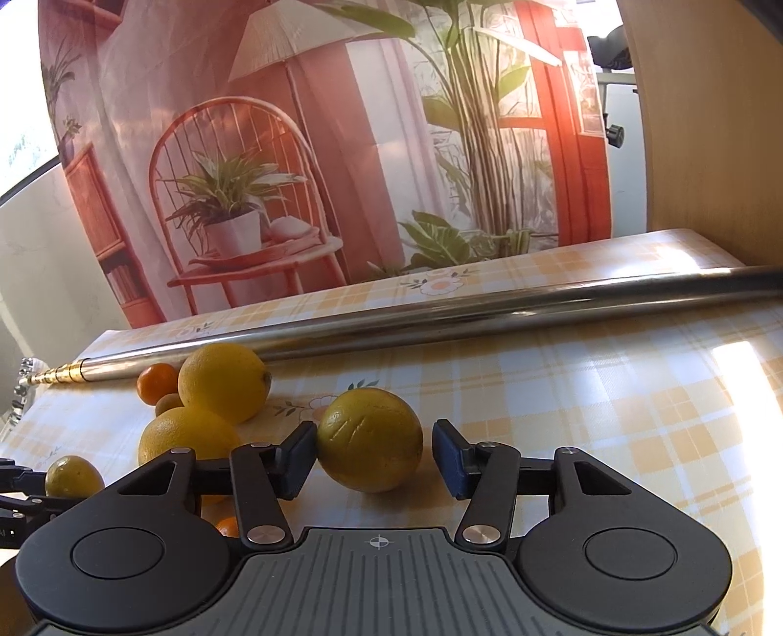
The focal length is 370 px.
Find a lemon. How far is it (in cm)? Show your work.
Pixel: (371, 438)
Endpoints: (317, 440), (423, 440)
Span in the image = 423 − 317 = 106 px
Actual span ≈ 4.0 cm
Distance = focal length × actual span ÷ span in the image = 370 × 4.0 ÷ 106 = 14.0 cm
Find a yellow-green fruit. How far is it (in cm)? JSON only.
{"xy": [189, 427], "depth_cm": 16.1}
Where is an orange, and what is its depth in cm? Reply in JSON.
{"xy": [156, 380], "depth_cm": 26.0}
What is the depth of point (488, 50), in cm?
40.7
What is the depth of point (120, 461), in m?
0.22
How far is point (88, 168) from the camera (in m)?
0.64
